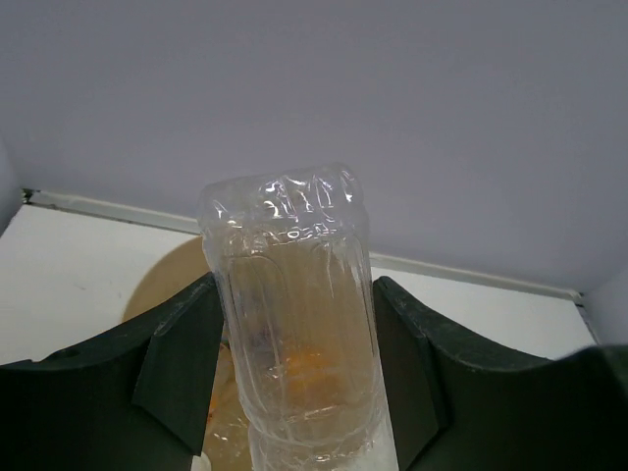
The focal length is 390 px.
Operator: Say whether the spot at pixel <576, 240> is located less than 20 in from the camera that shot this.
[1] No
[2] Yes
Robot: [1] No
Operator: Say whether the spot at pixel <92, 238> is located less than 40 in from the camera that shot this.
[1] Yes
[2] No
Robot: [1] Yes
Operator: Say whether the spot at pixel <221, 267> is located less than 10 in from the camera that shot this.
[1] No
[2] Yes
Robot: [2] Yes
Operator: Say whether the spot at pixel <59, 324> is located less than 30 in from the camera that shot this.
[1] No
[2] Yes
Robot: [2] Yes
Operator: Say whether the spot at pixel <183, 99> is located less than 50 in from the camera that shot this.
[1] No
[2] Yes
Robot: [2] Yes
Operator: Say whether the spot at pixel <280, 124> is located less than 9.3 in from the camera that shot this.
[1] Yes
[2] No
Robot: [2] No
